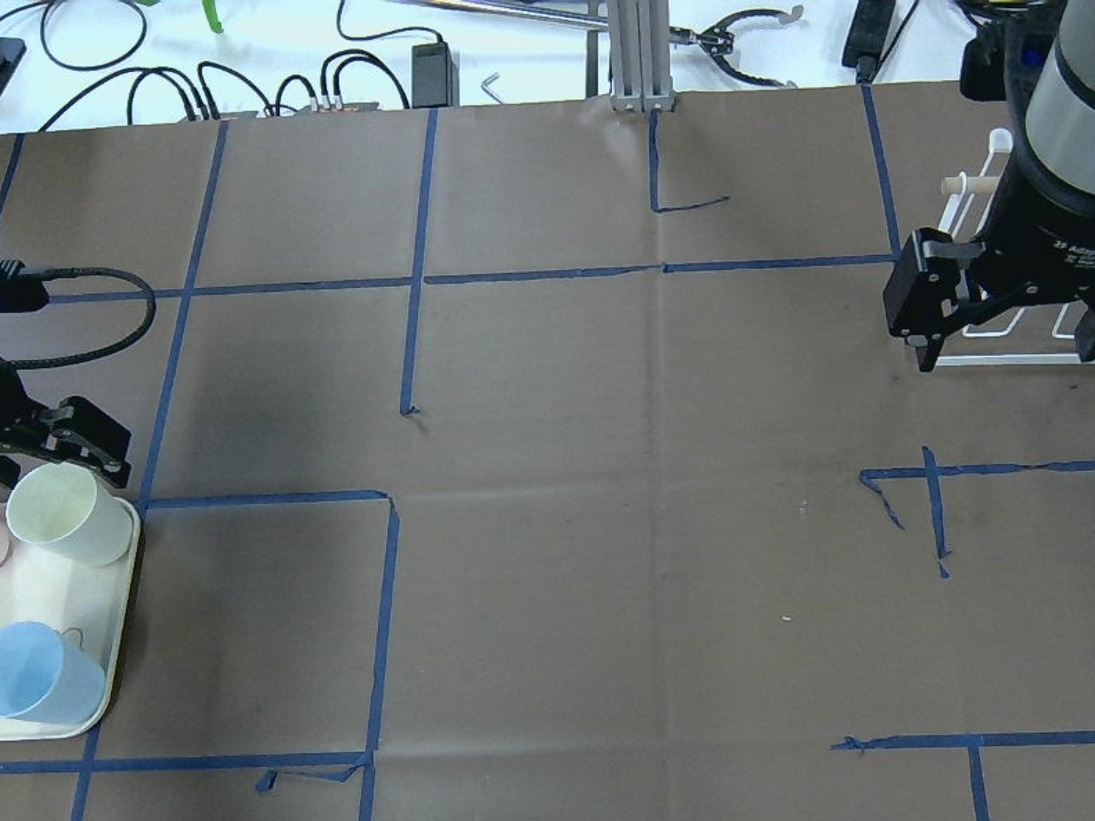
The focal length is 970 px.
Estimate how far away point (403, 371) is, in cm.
94.8
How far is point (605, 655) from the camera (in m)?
0.821
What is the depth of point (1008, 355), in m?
0.913
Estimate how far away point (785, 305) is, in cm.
95.3
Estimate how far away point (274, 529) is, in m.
0.890
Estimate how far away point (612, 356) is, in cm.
94.4
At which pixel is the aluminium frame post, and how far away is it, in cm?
(641, 80), 103.2 cm
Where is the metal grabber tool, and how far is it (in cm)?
(717, 39), 120.6 cm
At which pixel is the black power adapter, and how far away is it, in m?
(433, 67), 1.217 m
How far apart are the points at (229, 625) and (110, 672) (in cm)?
10.0
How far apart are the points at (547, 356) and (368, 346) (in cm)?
18.1
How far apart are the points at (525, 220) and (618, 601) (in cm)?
43.7
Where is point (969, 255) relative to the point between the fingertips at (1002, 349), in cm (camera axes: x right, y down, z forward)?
-5.0, -3.3, -9.0
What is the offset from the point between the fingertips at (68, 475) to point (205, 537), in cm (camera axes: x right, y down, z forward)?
5.4, 5.4, 12.3
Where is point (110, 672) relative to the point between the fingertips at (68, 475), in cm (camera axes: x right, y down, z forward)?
0.1, 16.6, 5.8
